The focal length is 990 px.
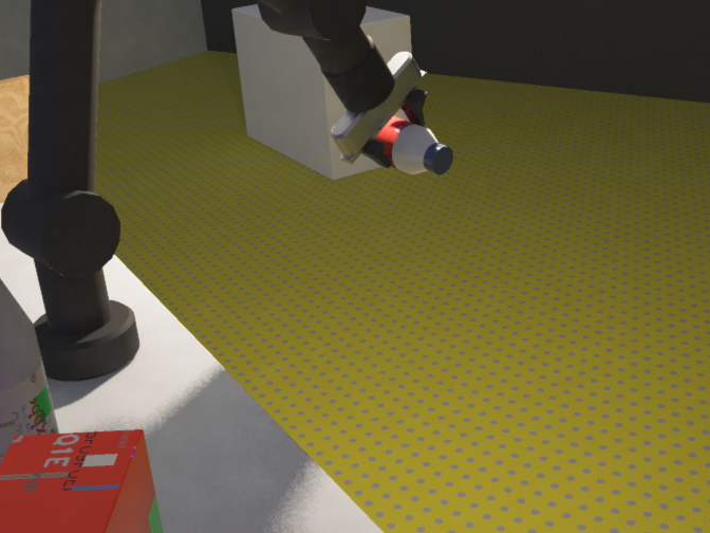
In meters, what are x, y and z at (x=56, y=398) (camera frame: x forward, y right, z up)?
(0.793, -0.241, -0.106)

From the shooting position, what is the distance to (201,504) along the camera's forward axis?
655mm

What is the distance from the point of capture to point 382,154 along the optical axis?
102.1 cm

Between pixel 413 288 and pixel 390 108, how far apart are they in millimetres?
1473

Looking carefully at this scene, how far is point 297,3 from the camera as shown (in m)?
0.871

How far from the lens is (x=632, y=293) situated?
2.345 m

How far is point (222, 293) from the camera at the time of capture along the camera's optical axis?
98.96 inches

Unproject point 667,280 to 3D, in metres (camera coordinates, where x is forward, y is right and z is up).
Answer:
(2.391, 0.744, -0.034)

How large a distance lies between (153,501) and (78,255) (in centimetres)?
38.6

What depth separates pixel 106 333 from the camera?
814 millimetres

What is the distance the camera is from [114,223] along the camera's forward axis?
794mm

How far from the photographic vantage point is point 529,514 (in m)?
1.651

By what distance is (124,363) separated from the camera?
0.828m

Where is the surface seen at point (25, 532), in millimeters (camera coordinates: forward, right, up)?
(365, -122, -99)
